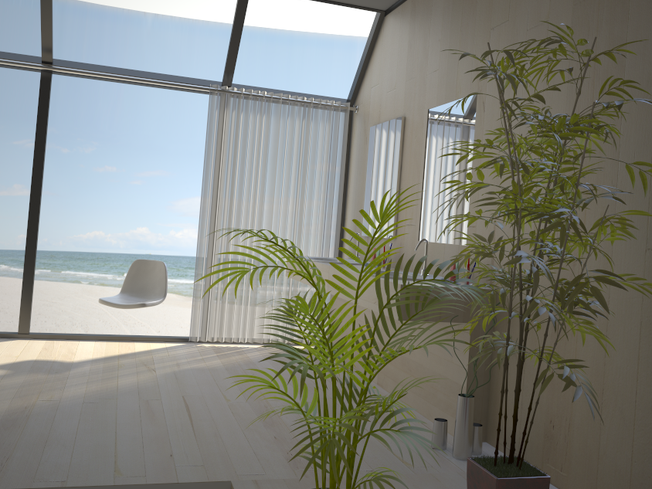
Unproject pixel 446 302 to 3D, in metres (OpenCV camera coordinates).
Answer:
(0.60, 0.29, 3.40)

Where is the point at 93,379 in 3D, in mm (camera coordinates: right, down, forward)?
(-1401, 811, 4186)

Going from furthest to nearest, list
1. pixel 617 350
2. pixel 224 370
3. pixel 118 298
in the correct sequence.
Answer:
pixel 118 298 > pixel 224 370 > pixel 617 350

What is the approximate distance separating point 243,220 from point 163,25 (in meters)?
11.2

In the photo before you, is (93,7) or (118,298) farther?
(93,7)

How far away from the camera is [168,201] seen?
1550 centimetres

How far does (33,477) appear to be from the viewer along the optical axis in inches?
104

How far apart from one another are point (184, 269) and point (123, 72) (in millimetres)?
10545

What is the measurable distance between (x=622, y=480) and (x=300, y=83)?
14077mm

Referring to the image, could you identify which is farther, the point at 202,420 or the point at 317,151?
the point at 317,151

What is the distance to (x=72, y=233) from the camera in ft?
49.2

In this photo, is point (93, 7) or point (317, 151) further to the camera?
point (93, 7)

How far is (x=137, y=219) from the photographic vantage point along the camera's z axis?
15378 mm

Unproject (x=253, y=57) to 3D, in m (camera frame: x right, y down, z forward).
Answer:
(-1.67, -4.32, 15.66)

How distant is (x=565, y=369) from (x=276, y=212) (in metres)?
3.80

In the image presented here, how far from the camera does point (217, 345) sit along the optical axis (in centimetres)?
560

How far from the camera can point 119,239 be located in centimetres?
1530

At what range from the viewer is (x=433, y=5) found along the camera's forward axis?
4443 mm

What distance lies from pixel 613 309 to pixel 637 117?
75cm

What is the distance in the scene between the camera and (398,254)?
4754 millimetres

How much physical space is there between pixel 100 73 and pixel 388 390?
319 cm

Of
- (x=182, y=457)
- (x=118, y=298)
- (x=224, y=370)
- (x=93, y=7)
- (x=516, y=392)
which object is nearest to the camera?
(x=516, y=392)

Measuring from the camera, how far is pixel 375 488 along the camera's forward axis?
9.09 feet
